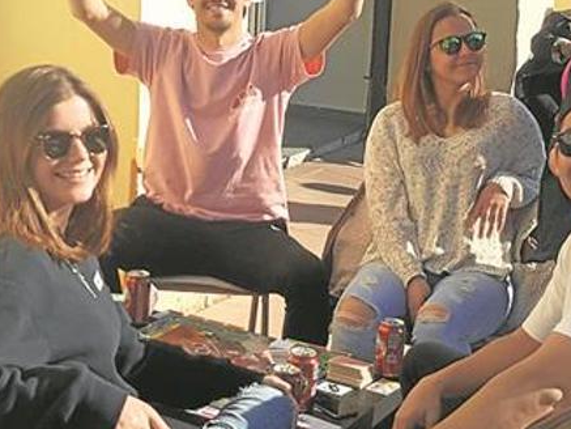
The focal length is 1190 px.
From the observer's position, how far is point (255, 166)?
3865mm

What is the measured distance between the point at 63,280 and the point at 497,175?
1658 mm

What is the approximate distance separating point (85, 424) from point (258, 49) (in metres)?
2.01

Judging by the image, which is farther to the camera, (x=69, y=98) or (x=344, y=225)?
(x=344, y=225)

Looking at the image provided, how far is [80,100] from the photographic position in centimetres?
232

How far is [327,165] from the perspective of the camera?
7687 millimetres

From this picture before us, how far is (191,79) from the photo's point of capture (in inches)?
150

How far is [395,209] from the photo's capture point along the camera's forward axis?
3.56 m

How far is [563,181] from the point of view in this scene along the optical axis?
2.40 meters

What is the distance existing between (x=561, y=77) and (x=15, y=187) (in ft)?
7.76

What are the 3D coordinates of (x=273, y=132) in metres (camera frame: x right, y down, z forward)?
(-0.04, -0.27, 3.88)

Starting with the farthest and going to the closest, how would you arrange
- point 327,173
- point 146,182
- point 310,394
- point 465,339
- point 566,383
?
point 327,173, point 146,182, point 465,339, point 310,394, point 566,383

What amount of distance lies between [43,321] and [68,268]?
166 mm

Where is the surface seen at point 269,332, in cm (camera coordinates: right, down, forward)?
(-6, 47, 473)

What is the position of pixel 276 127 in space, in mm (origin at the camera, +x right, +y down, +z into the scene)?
(-30, -284, 3880)

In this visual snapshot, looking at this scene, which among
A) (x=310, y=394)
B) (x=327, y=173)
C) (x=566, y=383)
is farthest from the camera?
(x=327, y=173)

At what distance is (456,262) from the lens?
3.49 meters

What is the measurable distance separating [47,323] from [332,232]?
6.12ft

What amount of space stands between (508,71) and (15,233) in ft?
21.1

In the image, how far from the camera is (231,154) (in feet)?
12.5

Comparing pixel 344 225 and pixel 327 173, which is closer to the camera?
pixel 344 225

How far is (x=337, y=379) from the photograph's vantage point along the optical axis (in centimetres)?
286

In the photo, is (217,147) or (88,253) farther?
(217,147)
